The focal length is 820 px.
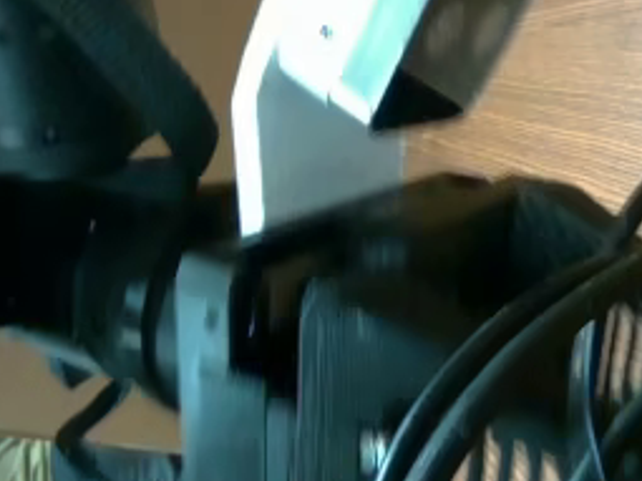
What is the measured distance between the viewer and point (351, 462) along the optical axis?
12.8 centimetres

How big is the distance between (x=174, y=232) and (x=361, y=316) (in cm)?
7.6

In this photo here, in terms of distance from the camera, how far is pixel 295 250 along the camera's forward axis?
147 mm

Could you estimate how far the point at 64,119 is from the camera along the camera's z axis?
18.6cm

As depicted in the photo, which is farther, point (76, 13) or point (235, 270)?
point (76, 13)

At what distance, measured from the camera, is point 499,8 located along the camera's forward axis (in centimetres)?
14.2

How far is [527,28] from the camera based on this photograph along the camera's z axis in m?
0.542

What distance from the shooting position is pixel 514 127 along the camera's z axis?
0.534m

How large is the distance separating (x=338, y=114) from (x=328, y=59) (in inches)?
0.75

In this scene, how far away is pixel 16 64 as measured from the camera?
0.180 meters

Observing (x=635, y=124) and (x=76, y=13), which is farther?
(x=635, y=124)

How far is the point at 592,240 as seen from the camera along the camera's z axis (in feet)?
0.562

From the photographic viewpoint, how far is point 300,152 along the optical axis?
0.506 ft

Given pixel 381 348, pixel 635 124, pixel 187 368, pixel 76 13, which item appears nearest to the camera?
pixel 381 348

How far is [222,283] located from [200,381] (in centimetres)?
1.8

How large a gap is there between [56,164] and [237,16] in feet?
2.184

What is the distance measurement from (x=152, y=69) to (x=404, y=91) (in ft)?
0.244

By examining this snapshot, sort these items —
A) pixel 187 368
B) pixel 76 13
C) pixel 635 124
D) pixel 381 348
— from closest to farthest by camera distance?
pixel 381 348
pixel 187 368
pixel 76 13
pixel 635 124

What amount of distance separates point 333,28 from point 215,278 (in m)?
0.045

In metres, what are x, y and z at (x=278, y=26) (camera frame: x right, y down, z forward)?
(-0.007, -0.036, 0.143)

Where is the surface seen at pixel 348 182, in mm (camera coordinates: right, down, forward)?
(6, -11, 164)

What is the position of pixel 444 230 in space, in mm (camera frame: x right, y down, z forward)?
(24, -2, 157)

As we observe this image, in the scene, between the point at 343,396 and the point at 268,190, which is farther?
the point at 268,190
